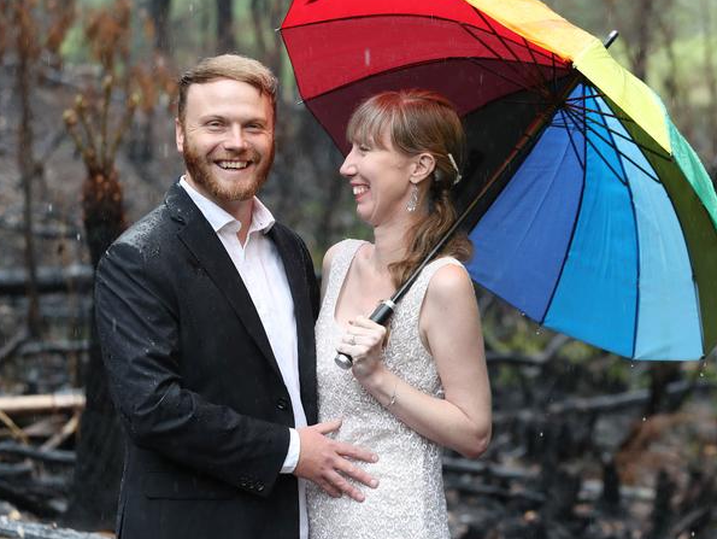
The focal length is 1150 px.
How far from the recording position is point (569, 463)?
30.1ft

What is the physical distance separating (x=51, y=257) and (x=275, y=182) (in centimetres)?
310

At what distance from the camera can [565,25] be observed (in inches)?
128

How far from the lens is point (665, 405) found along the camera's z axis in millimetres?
10478

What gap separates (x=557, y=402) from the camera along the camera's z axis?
1012 centimetres

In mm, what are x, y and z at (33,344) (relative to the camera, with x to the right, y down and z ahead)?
(-2649, 608, 9352)

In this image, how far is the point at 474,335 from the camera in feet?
10.7

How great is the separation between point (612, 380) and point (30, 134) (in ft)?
19.6

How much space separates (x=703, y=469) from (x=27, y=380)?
543cm

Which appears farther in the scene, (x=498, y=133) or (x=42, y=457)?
(x=42, y=457)

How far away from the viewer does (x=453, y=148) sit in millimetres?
3416

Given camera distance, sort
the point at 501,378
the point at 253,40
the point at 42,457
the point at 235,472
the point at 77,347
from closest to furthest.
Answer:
the point at 235,472
the point at 42,457
the point at 77,347
the point at 501,378
the point at 253,40

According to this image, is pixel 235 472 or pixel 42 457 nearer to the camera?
pixel 235 472

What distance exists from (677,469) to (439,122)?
6.99 meters

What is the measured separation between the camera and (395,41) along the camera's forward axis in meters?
3.83

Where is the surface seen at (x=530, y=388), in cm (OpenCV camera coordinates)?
(154, 106, 1025)

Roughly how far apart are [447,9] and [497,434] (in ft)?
21.7

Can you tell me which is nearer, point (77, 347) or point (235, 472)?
point (235, 472)

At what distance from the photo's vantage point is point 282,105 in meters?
13.3

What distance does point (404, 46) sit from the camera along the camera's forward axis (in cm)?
381

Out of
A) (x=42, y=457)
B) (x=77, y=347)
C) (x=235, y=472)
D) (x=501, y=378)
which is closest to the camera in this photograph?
(x=235, y=472)

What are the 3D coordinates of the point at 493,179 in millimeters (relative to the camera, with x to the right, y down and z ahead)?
(440, -295, 3743)

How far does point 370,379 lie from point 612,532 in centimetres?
535
